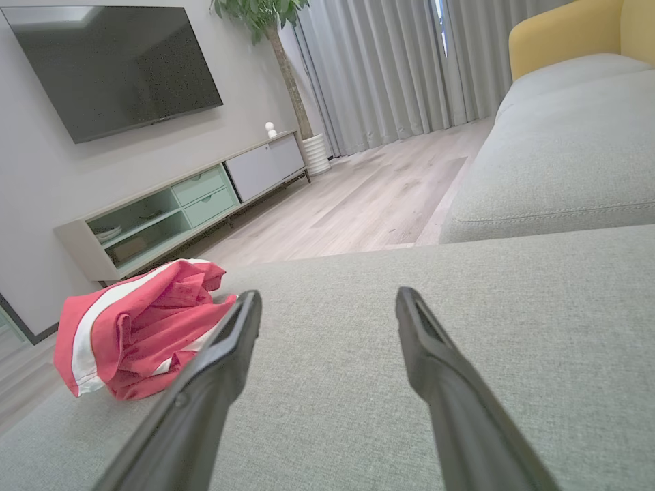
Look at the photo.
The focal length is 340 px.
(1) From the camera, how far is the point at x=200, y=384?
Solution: roughly 7.0 cm
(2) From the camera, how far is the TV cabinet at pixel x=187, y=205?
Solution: roughly 215.8 cm
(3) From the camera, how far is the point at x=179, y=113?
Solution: roughly 243.9 cm
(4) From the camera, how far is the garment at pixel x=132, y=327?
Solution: roughly 33.9 cm
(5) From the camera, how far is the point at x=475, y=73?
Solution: roughly 314.4 cm
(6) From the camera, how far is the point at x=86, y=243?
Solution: roughly 175.4 cm
